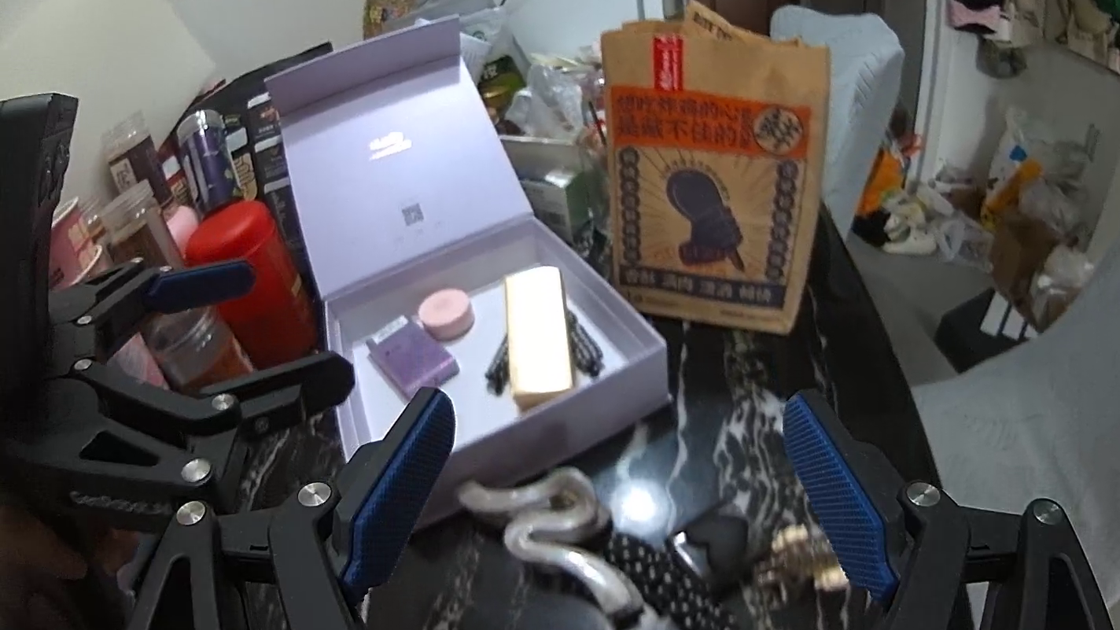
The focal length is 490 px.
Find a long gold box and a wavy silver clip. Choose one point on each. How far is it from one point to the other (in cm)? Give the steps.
Long gold box: at (539, 340), depth ~ 33.6 cm
Wavy silver clip: at (551, 540), depth ~ 23.1 cm
Offset in the image plane ~ 9.8 cm
Depth offset = 33.6 - 23.1 = 10.5 cm
Straight-line distance = sqrt(offset in the image plane**2 + depth offset**2) = sqrt(9.8**2 + 10.5**2) = 14.4 cm
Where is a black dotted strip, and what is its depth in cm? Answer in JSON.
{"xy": [587, 348], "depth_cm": 36.5}
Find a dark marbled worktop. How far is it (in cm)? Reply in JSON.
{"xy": [709, 399], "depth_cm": 34.1}
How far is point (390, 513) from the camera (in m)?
0.074
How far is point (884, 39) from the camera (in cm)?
52.0
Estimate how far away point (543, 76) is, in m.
0.556
